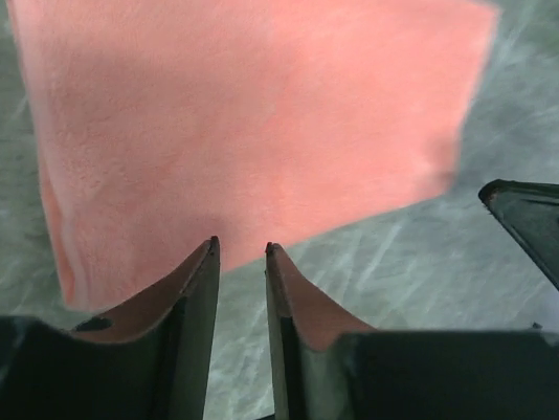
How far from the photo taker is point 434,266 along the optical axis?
1.275 feet

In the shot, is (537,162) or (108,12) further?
(537,162)

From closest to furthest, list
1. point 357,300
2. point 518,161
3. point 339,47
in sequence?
1. point 339,47
2. point 357,300
3. point 518,161

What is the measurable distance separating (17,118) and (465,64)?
0.28 metres

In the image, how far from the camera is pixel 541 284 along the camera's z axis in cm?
63.2

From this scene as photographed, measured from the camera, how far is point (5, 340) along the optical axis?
32 millimetres

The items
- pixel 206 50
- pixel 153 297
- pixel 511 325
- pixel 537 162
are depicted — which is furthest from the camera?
pixel 511 325

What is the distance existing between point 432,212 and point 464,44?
0.13m

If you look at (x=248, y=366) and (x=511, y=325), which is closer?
(x=248, y=366)

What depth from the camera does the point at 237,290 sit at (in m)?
0.24

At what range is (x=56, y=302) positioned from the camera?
0.575 ft

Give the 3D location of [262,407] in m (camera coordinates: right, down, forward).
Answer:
(-0.013, 0.144, 0.300)

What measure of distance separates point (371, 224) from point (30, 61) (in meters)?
0.23

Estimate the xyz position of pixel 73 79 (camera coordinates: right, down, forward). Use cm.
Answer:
(-7.7, -4.9, 14.8)

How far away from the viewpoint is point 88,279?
0.18 meters

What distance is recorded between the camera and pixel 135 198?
0.588ft

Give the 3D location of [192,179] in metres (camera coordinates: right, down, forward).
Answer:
(-0.041, -0.014, 0.192)

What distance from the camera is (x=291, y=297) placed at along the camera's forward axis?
0.303 feet

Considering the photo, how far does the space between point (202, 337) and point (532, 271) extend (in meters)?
0.61

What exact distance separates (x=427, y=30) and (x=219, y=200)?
0.549ft

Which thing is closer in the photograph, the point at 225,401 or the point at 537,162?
the point at 225,401

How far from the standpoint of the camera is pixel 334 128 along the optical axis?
0.760 ft

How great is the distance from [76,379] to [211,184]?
165 millimetres
